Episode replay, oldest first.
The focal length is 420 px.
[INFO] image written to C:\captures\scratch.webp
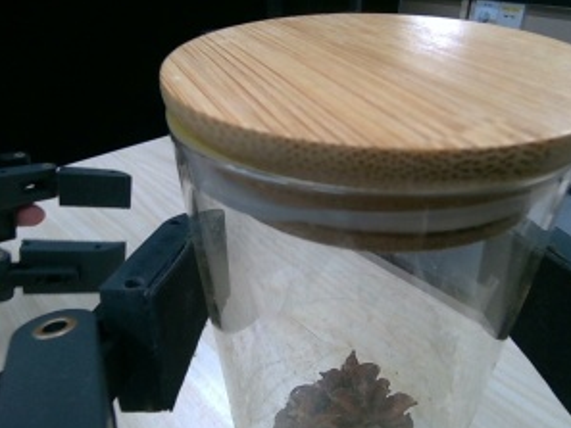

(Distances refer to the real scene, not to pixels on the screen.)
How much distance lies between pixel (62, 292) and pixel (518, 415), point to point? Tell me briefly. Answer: I'd say 22.6 cm.
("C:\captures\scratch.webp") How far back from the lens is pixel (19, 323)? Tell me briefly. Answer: Close to 26.6 cm.
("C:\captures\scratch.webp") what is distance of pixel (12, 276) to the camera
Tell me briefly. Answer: Roughly 17.4 cm.
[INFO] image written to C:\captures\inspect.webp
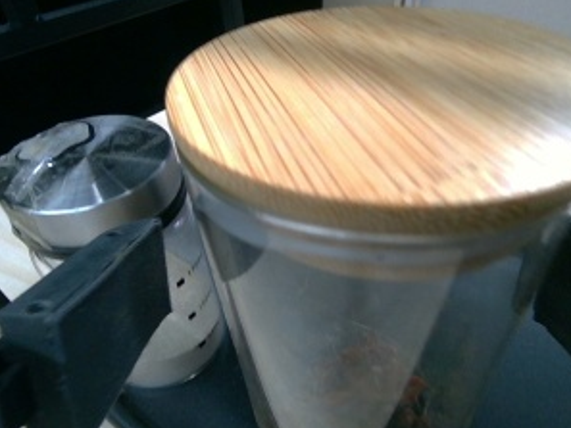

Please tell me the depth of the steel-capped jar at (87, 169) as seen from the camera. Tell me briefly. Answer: Around 13.3 cm.
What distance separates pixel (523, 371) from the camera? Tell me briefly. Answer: Estimated at 18.4 cm.
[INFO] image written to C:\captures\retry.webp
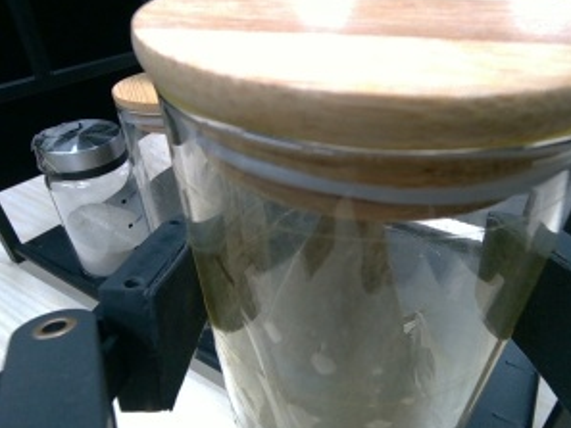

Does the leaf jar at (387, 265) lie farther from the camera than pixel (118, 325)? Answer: No.
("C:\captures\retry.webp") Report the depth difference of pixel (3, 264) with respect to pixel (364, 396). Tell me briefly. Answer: 30.0 cm, approximately.
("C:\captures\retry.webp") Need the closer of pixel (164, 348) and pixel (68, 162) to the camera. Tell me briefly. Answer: Closer: pixel (164, 348)
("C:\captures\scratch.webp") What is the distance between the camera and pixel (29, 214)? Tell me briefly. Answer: I'd say 24.4 cm.
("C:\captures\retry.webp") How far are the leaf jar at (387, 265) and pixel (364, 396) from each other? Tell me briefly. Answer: Somewhere around 2.6 cm.
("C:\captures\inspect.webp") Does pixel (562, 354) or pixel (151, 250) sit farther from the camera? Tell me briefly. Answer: Pixel (562, 354) is the farther one.
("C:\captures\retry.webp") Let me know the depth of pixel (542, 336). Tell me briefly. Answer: About 7.5 cm.
